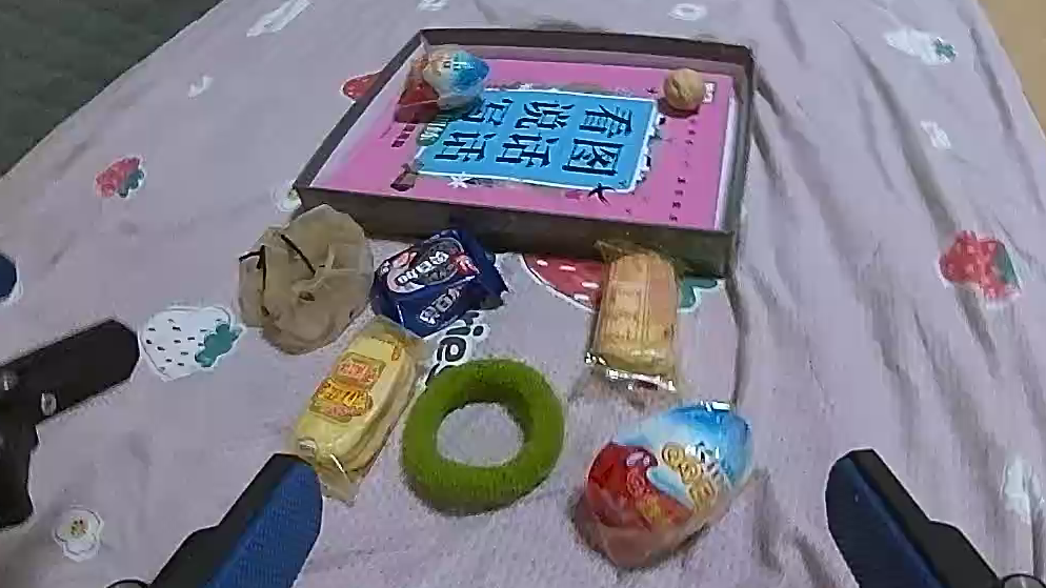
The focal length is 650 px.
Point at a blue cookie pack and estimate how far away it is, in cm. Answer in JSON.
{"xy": [438, 283], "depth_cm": 36.4}
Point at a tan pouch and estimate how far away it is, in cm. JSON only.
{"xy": [304, 278], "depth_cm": 36.3}
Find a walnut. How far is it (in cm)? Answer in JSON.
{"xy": [685, 90], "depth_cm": 47.7}
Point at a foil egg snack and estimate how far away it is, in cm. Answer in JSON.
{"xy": [669, 478], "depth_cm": 23.9}
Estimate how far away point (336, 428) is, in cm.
29.1
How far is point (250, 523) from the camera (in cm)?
8.6
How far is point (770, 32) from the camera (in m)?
0.561
